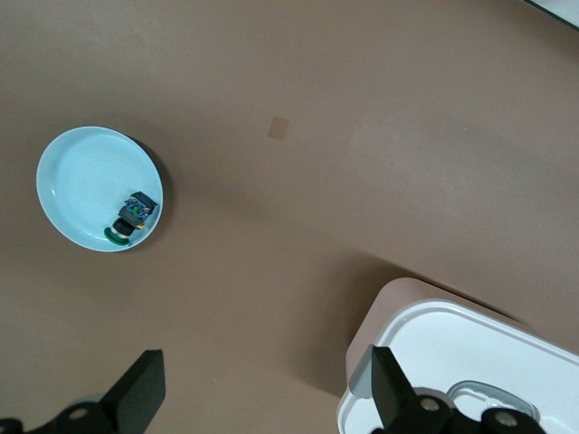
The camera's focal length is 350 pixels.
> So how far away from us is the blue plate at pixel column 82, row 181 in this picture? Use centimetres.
51.9 centimeters
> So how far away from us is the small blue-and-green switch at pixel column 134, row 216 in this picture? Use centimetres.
50.2 centimeters
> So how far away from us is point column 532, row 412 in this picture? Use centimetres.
42.0 centimeters
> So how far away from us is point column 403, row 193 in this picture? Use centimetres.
51.2 centimeters
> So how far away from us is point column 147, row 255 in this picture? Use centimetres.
54.8 centimeters
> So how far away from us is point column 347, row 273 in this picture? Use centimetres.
54.5 centimeters
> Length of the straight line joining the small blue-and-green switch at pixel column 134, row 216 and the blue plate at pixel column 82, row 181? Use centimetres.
10.2 centimeters
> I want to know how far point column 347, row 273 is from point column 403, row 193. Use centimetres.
14.8 centimeters
